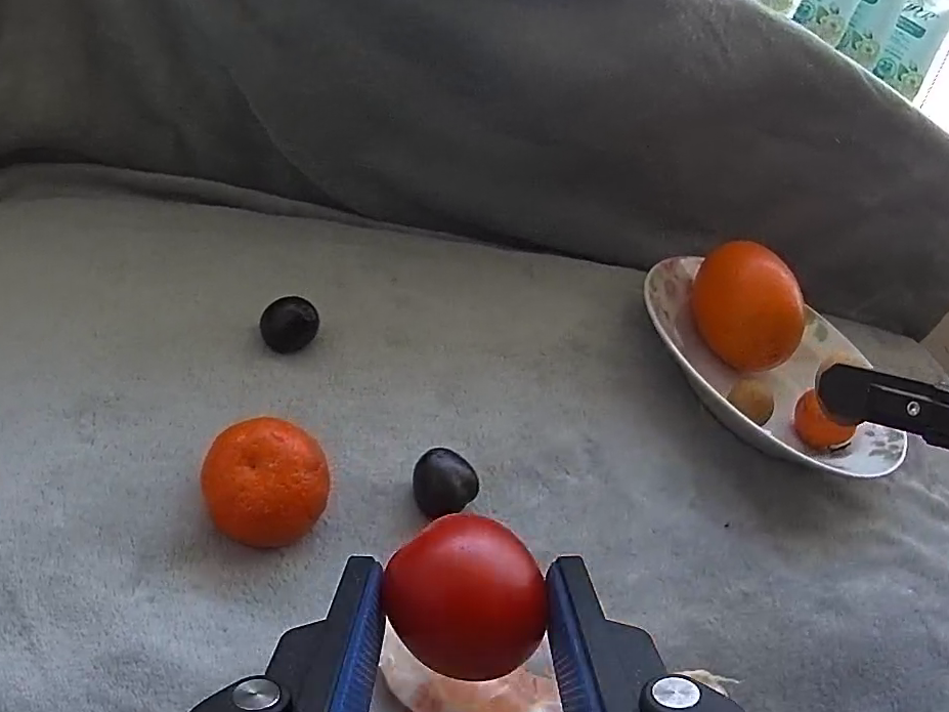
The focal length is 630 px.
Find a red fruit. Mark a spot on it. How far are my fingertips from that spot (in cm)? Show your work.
Where the fingertips would meet: pixel (465, 576), depth ~ 13.1 cm
Red fruit: pixel (464, 589), depth ~ 10.6 cm
Ahead = object depth - fingertip depth = 10.6 - 13.1 = -2.5 cm
Right of the fingertips ~ 0.0 cm
Down from the fingertips ~ -0.4 cm
Total distance = sqrt(ahead**2 + right**2 + down**2) = sqrt((-2.5)**2 + 0.0**2 + (-0.4)**2) = 2.5 cm
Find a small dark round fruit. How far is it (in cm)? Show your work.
Location: (440, 483)
Opposite edges: (418, 507), (465, 460)
Size in pixels = sqrt((465 - 418)**2 + (507 - 460)**2) = 66 px
True size ~ 2.3 cm
Depth = focal length * true size / size in pixels = 630 * 2.3 / 66 = 22.0 cm
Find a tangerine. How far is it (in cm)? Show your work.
Location: (264, 473)
Opposite edges: (248, 419), (284, 545)
Size in pixels = sqrt((284 - 248)**2 + (545 - 419)**2) = 131 px
True size ~ 4.0 cm
Depth = focal length * true size / size in pixels = 630 * 4.0 / 131 = 19.2 cm
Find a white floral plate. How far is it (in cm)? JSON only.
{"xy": [873, 450], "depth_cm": 29.3}
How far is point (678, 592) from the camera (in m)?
0.223
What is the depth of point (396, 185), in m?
0.333
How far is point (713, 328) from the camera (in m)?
0.325
